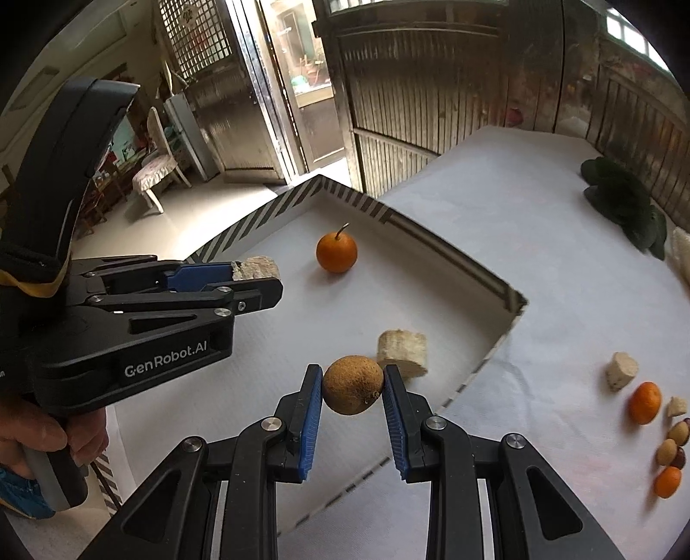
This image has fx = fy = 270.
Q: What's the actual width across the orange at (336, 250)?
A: About 31 mm
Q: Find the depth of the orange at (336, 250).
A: About 191 mm
